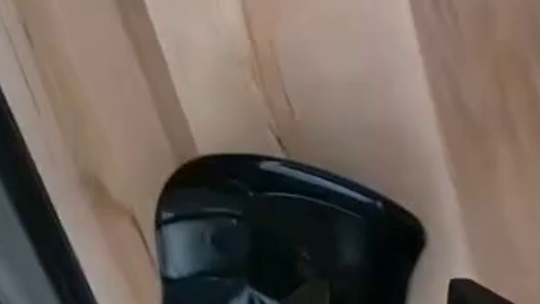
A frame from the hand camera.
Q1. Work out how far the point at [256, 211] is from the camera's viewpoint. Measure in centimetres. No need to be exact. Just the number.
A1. 17

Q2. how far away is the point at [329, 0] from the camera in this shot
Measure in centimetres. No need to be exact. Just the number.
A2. 16

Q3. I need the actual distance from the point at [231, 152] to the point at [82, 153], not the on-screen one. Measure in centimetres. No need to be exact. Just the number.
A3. 8

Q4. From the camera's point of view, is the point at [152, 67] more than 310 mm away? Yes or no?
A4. no

